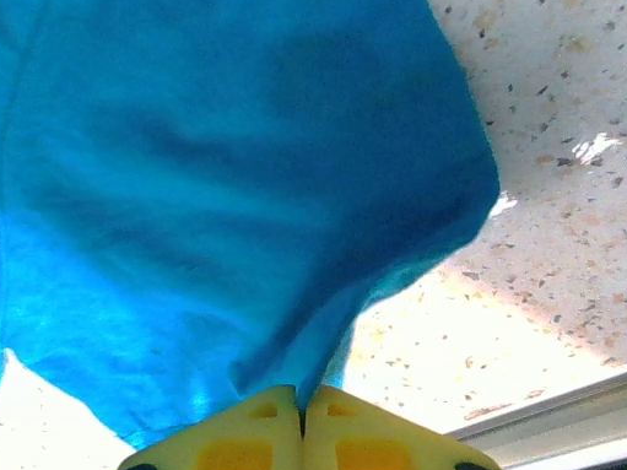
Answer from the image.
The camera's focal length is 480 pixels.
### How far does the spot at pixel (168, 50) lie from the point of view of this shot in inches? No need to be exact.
about 4 in

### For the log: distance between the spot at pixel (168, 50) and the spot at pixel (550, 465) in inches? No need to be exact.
about 6 in

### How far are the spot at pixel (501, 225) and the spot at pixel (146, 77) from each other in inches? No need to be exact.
about 4 in

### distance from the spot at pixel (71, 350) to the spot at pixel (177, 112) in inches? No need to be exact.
about 4 in

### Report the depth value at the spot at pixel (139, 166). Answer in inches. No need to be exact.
about 5 in

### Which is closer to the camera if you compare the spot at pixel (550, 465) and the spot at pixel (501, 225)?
the spot at pixel (501, 225)

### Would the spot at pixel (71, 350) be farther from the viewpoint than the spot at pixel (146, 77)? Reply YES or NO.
YES

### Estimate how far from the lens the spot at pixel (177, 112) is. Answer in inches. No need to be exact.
about 5 in

